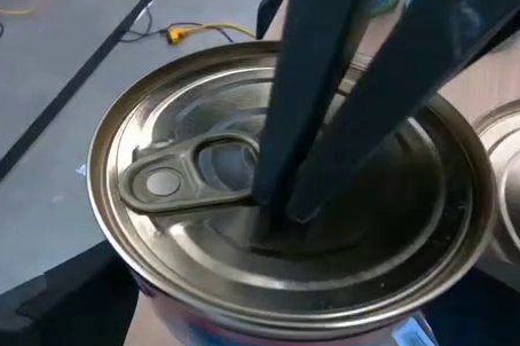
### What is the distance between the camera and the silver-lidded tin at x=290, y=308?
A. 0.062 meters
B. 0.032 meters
A

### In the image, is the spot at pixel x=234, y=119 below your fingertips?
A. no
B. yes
A

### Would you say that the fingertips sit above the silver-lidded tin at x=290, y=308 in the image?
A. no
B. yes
B

